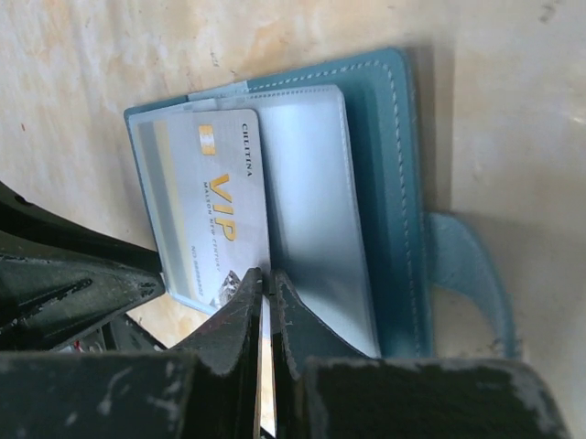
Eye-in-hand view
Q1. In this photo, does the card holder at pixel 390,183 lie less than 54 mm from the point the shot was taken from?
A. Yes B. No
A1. B. No

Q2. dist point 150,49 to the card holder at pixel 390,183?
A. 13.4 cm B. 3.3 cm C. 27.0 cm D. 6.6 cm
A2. A. 13.4 cm

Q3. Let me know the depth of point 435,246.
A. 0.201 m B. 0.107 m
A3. B. 0.107 m

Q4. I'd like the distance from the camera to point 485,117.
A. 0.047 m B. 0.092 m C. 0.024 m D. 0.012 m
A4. B. 0.092 m

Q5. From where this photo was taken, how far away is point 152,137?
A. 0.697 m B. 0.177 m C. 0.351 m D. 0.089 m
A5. B. 0.177 m

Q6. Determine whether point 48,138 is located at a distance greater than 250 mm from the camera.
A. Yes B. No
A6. A. Yes

